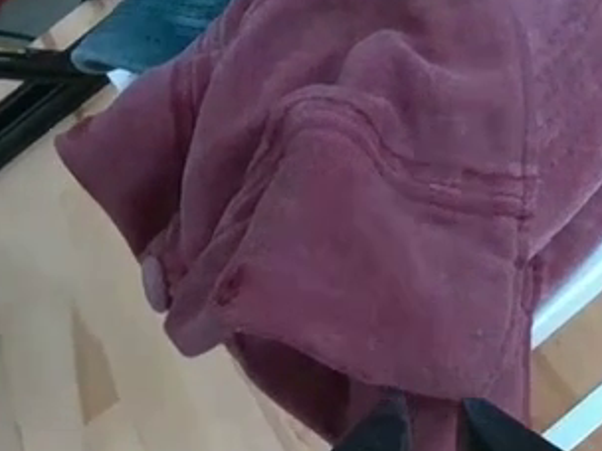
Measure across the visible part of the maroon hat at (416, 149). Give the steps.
Physical size ≈ 14.2 cm
Opposite edges: (198, 38), (598, 243)
Size in pixels = √((598 − 198)² + (243 − 38)²) = 449 px
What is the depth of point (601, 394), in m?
0.32
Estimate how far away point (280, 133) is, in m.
0.14
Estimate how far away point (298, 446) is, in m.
0.37
